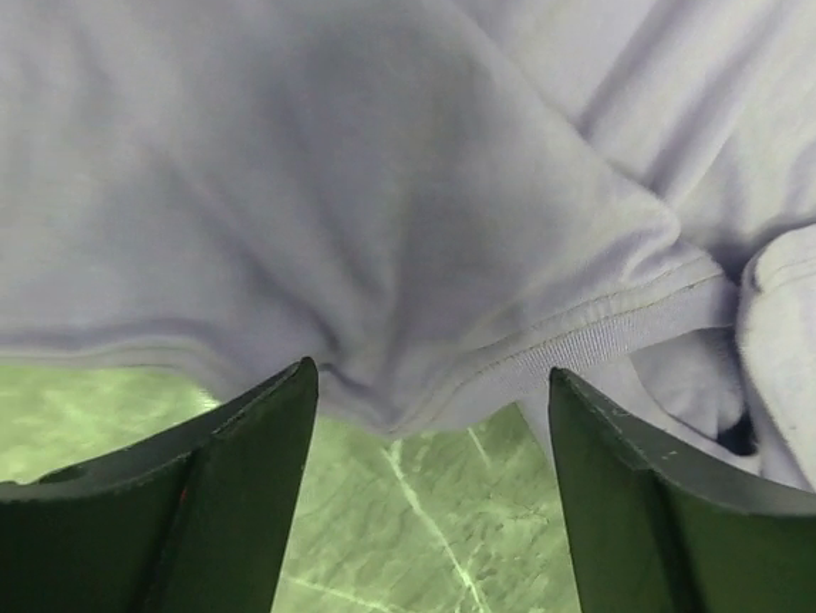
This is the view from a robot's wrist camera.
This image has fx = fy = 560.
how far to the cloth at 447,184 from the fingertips 5.7 cm.
